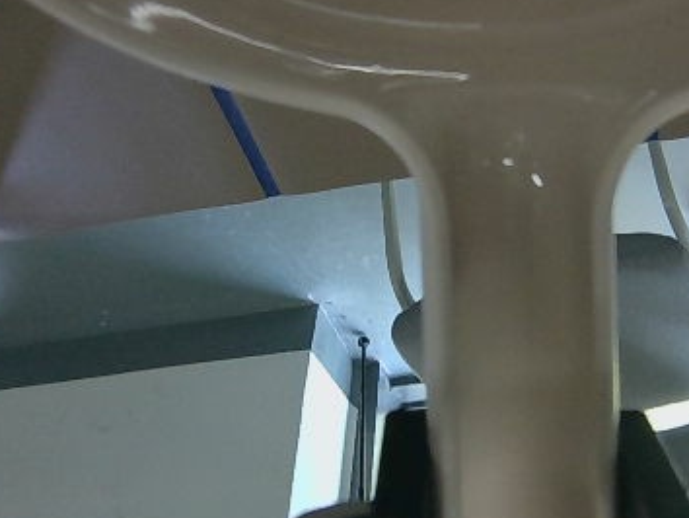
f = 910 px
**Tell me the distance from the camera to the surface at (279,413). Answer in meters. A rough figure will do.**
1.98 meters.

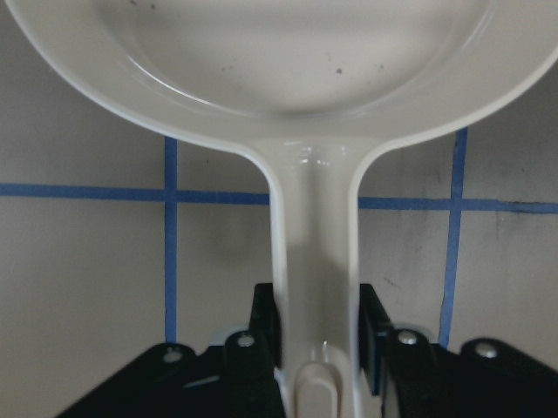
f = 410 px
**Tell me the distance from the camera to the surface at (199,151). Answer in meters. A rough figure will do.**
0.33 meters.

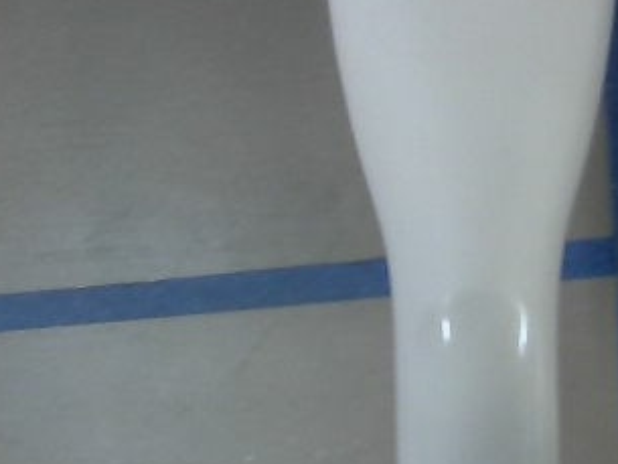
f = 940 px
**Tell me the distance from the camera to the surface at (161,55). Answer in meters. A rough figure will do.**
0.22 meters.

